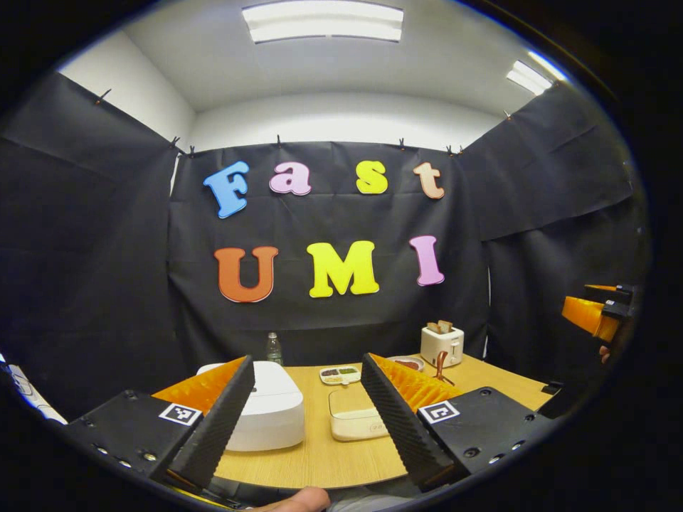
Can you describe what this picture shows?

A gripper with black and orange fingers faces a table holding a white appliance, a clear bottle, a toaster and some dishes, with colourful letters spelling "Fast UMI" on a black curtain behind.

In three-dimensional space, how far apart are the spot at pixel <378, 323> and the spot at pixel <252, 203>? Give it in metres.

0.94 m

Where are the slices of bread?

The slices of bread are in the slots of the white toaster.

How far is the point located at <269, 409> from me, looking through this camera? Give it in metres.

0.29 m

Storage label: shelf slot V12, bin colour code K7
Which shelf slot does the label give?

The label gives shelf slot V12.

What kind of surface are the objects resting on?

A light wooden table

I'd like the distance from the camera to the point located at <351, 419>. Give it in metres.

0.45 m

